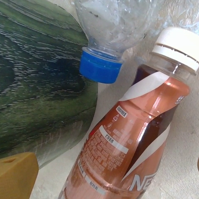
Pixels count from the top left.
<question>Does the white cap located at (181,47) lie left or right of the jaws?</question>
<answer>Easy: right.</answer>
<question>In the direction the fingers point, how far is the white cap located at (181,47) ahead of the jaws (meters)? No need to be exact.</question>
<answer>Estimated 0.03 meters.</answer>
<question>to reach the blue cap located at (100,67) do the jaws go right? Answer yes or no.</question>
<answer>no</answer>
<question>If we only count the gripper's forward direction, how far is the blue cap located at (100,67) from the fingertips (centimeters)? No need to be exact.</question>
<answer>About 4 centimeters.</answer>
